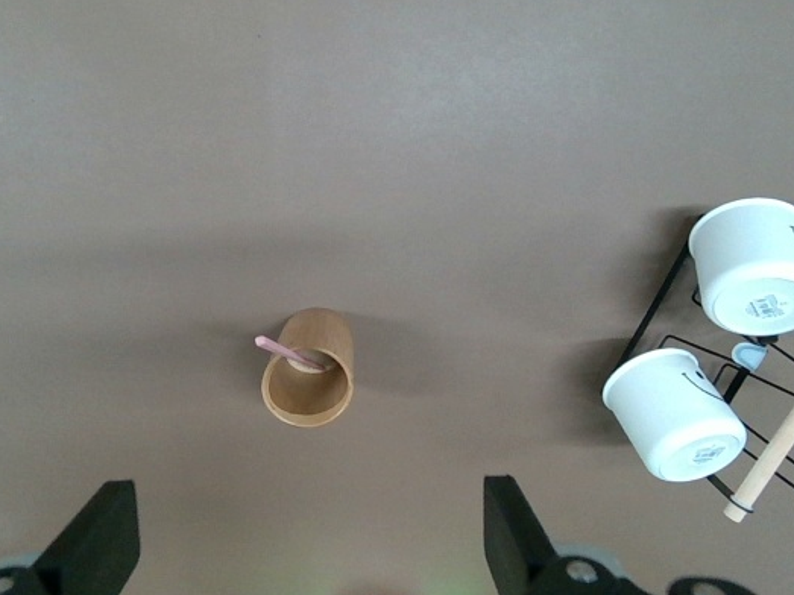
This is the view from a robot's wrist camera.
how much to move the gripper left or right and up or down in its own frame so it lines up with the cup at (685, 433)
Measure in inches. Right: 11.5 in, down: 4.4 in.
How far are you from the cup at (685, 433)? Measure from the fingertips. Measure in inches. 17.3 in.
